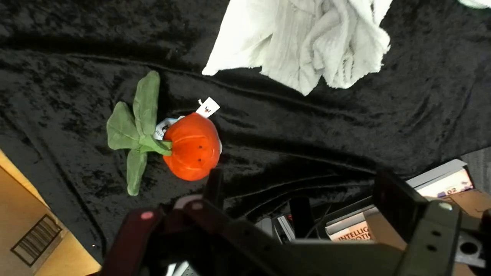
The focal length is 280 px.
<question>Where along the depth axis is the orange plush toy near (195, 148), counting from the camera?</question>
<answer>33.1 cm</answer>
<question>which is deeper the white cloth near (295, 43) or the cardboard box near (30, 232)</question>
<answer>the cardboard box</answer>
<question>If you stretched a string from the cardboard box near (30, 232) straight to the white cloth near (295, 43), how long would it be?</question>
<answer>47.9 cm</answer>
